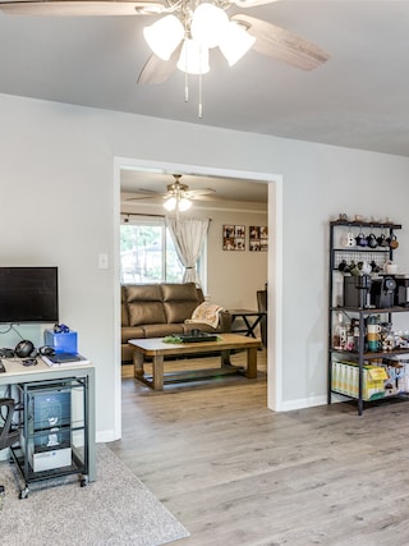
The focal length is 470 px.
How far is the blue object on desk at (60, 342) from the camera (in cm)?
301.6
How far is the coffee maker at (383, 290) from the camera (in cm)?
437.1
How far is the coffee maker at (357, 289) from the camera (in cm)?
432.0
